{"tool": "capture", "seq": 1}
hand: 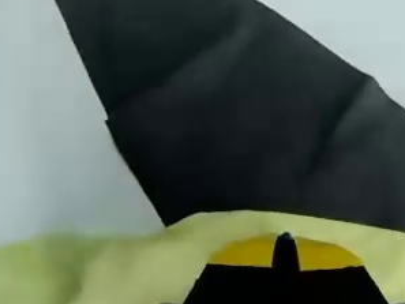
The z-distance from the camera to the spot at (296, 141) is 149 millimetres.
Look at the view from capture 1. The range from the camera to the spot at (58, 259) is 150 millimetres.
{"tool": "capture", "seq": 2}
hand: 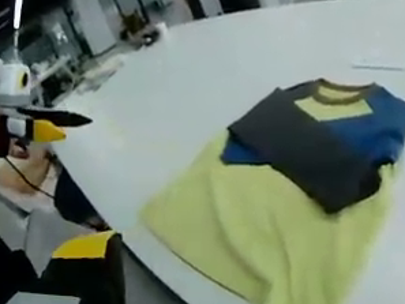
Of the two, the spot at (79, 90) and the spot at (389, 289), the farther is the spot at (79, 90).
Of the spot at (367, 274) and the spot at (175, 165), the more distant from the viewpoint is the spot at (175, 165).
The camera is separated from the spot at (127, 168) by 660 millimetres.
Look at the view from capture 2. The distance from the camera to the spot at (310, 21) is 913 millimetres.
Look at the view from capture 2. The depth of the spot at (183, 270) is 381 millimetres.
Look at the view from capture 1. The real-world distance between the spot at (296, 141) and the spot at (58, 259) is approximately 157 millimetres.
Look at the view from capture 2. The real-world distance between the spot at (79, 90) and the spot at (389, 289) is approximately 1723 millimetres.
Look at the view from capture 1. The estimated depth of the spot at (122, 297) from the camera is 133 millimetres.
